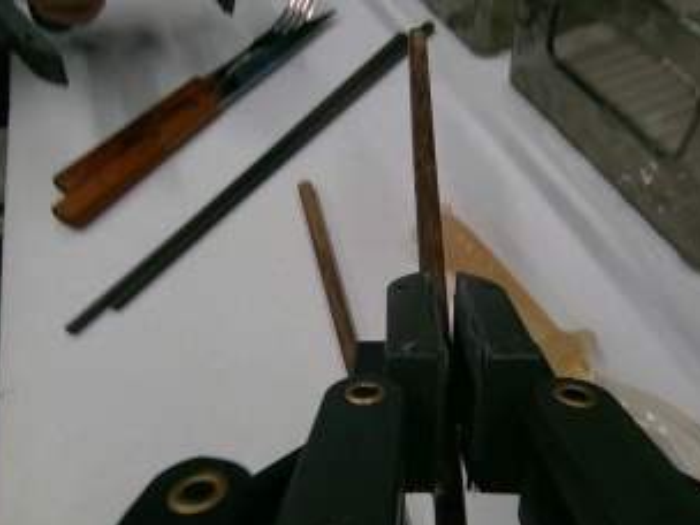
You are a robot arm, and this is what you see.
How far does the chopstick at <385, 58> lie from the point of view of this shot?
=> roughly 11.3 inches
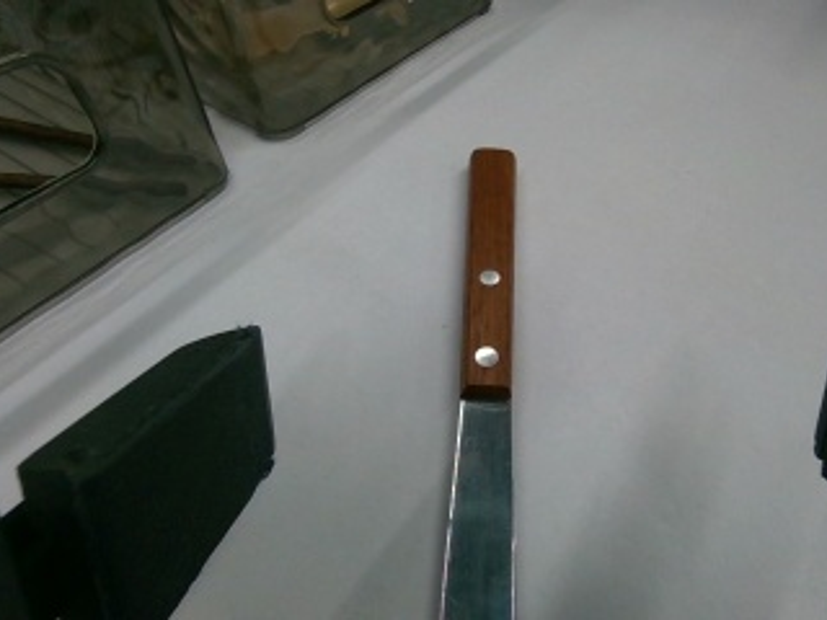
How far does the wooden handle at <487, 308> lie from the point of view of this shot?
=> roughly 6.1 inches
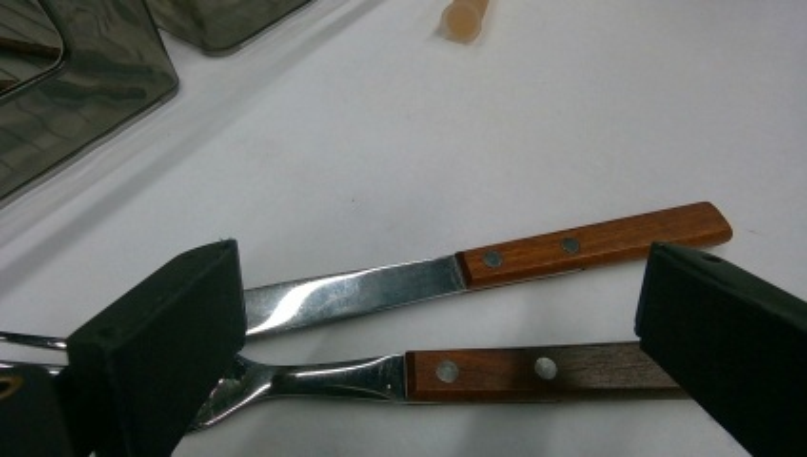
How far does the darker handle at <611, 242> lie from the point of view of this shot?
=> roughly 5.3 inches
